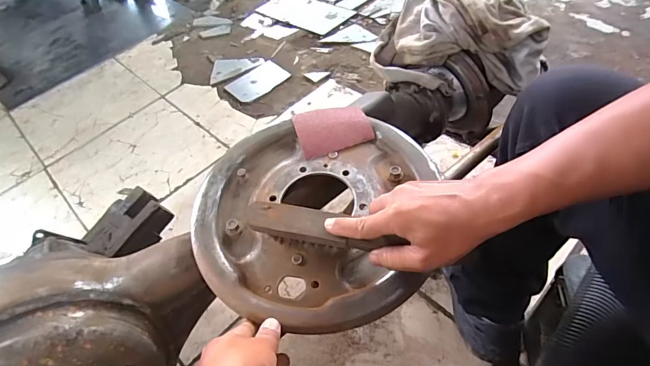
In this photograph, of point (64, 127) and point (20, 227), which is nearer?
point (20, 227)

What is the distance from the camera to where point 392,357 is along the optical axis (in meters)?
0.676

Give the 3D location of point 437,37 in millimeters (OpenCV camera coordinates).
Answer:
(161, -209, 548)

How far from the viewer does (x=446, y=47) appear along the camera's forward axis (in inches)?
21.92

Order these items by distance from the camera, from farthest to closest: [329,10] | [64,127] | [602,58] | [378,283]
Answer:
[329,10] > [64,127] > [602,58] > [378,283]

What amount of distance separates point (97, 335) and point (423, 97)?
51.5 cm

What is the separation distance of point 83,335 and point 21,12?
1.891 meters

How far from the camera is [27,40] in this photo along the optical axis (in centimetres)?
146.5

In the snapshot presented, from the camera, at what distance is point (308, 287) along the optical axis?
40.7 cm

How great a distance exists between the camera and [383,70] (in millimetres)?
601

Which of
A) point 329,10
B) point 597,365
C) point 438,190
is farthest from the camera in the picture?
point 329,10

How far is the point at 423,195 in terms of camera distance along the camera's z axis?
342 millimetres

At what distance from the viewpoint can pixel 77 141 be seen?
1.109 m

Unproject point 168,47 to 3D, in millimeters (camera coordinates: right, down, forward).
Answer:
(-559, -481, 1364)

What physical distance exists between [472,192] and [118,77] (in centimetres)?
129.6

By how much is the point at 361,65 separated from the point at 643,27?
77.4cm

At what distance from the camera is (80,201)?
3.179ft

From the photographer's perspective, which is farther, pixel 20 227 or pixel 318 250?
pixel 20 227

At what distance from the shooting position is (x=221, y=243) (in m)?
0.442

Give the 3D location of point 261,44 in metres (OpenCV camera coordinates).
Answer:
(-0.226, -0.489, 1.353)

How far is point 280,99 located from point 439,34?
2.197ft

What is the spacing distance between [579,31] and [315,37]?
31.23 inches

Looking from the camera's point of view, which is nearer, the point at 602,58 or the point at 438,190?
the point at 438,190
